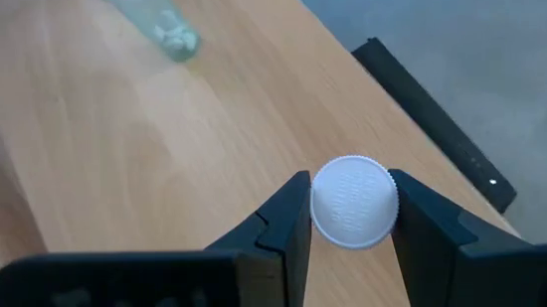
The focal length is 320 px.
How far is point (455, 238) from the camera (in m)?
0.062
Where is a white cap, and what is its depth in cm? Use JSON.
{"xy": [355, 194], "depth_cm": 9.0}
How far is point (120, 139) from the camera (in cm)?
18.6
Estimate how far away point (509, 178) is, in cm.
106.6
